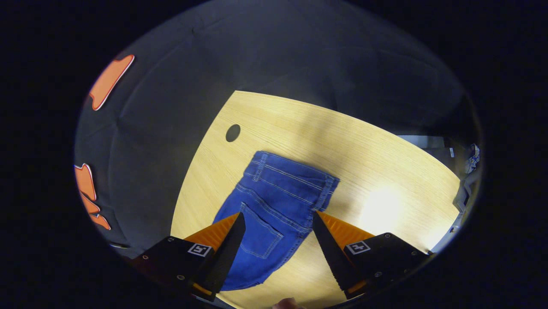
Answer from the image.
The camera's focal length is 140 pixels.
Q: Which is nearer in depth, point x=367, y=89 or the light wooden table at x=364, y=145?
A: The light wooden table at x=364, y=145
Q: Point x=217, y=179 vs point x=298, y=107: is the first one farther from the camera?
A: Yes
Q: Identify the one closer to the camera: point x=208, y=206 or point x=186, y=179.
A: Point x=208, y=206
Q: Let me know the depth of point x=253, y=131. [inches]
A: 11.8 inches
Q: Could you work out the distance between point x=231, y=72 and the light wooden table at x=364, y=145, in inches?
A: 15.5 inches
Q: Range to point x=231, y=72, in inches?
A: 12.3 inches
